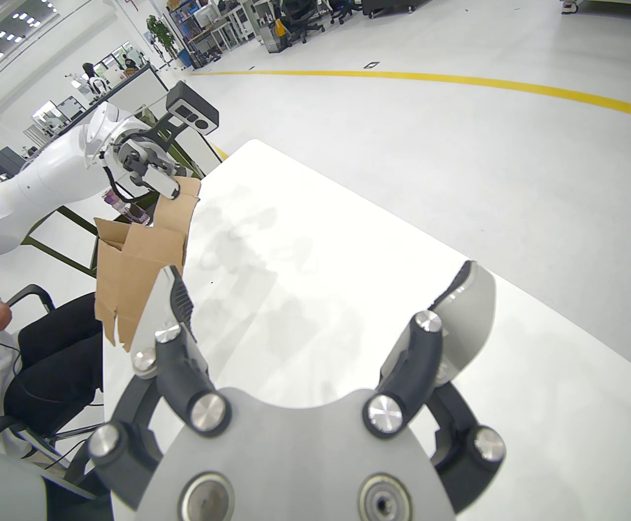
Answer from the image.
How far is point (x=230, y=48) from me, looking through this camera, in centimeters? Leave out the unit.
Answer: 443.1
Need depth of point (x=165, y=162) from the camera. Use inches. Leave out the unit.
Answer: 12.4
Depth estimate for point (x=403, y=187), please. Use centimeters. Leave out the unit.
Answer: 118.9
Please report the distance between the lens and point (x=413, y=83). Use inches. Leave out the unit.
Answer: 67.6
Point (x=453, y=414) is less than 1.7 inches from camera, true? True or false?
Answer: False.
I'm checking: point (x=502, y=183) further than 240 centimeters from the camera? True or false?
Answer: False.
